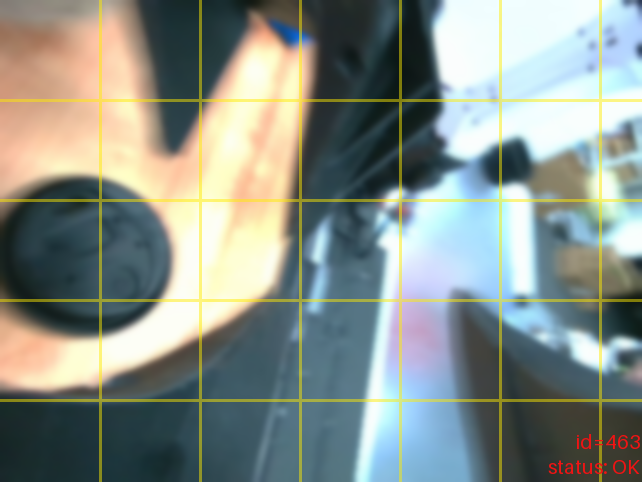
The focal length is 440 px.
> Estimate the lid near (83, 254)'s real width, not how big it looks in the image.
approximately 0.079 metres
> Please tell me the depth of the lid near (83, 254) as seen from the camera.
approximately 0.215 metres
